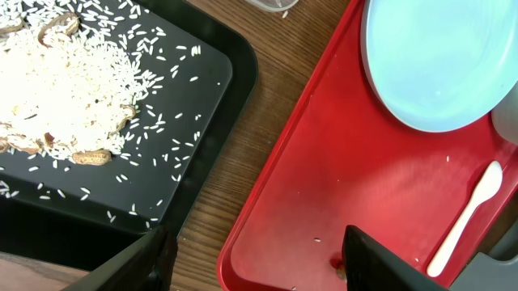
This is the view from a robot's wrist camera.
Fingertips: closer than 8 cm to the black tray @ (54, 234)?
no
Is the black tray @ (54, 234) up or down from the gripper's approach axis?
down
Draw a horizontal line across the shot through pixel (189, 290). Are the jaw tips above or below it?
above
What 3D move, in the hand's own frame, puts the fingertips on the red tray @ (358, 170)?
9.9 cm right, 6.4 cm down, 15.2 cm forward
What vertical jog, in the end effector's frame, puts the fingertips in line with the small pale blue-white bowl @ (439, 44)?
5.2 cm up
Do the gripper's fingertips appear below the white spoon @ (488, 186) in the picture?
yes
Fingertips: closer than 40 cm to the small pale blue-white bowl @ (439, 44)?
yes
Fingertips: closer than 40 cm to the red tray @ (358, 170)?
yes
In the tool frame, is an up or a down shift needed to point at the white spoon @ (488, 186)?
down
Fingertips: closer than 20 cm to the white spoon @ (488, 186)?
no
